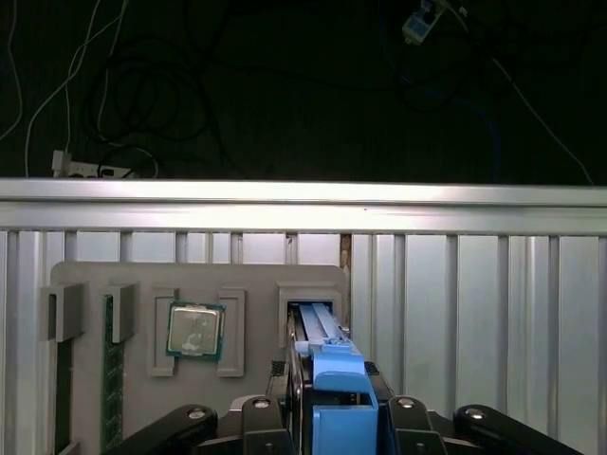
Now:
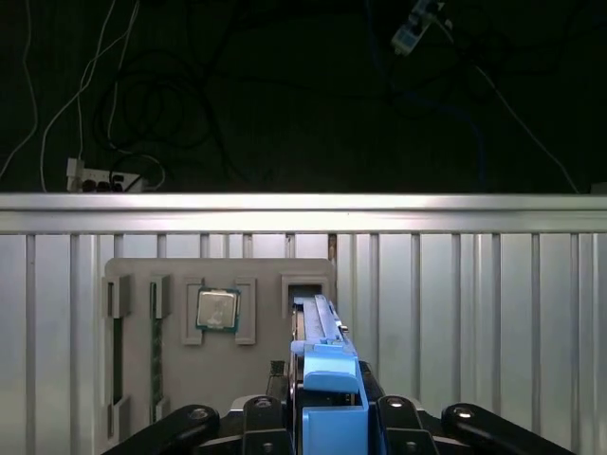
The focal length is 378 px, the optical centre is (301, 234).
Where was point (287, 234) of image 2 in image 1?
[288, 234]
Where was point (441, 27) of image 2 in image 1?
[455, 15]
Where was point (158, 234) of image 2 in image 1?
[122, 232]
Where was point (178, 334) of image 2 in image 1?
[144, 362]
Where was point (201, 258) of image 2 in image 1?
[177, 263]
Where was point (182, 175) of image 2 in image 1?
[176, 170]
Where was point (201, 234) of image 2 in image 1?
[177, 232]
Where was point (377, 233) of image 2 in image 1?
[403, 234]
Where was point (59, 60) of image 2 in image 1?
[46, 45]
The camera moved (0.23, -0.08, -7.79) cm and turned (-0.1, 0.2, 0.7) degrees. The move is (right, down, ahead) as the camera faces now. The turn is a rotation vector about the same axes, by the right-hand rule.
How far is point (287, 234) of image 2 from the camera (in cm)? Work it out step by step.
Match in image 1: (288, 234)
Lens distortion: small
Without the rotation = (288, 234) rotated by (0.1, -0.2, -0.7) degrees = (287, 234)
Shift in x = 287 − 287 = 0 px, too small to triangulate
Depth ≈ 35.2 cm
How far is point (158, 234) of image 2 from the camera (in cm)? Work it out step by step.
Match in image 1: (122, 232)
Lens distortion: small
Without the rotation = (122, 232) rotated by (0.1, -0.2, -0.7) degrees = (120, 234)
Shift in x = 120 − 158 = -38 px
Pixels from centre = 120 − 301 = -181 px
Depth = (focal length × move right − pixels from centre × move ahead) / shift = (378 × 0.23 − (-181) × (-7.79)) / (-38) = (86.94 − 1409.99) / (-38) = -1323.05 / (-38) = 34.8 cm
